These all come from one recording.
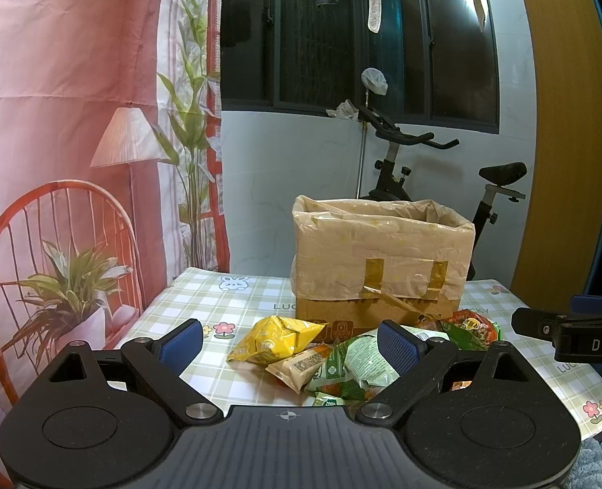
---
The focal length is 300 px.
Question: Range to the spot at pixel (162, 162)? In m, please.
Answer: approximately 0.661 meters

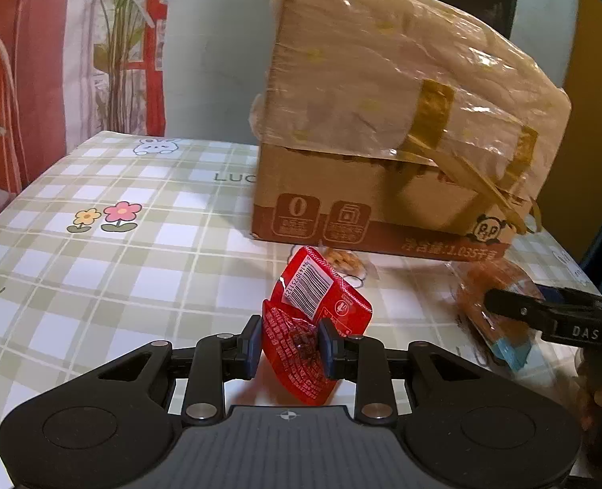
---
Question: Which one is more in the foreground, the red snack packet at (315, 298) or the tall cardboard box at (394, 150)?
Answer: the red snack packet

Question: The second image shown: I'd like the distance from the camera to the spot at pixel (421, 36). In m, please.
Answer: approximately 0.156 meters

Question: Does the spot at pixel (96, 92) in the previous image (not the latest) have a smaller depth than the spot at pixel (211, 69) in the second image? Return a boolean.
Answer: true

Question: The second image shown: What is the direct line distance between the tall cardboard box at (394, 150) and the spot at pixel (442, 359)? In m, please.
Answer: approximately 0.171 meters

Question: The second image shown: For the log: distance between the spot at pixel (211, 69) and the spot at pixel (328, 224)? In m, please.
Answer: approximately 1.114 meters

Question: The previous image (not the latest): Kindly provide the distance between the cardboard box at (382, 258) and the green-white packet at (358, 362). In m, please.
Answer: approximately 0.177 meters

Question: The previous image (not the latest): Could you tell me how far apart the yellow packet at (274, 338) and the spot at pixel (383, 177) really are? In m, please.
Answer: approximately 1.371 meters

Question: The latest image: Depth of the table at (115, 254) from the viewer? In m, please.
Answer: approximately 0.218 meters

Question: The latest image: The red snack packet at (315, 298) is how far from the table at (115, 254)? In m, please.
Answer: approximately 0.177 meters

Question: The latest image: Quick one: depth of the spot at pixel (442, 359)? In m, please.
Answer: approximately 0.082 meters

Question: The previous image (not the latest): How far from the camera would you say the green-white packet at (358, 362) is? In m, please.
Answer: approximately 0.320 meters

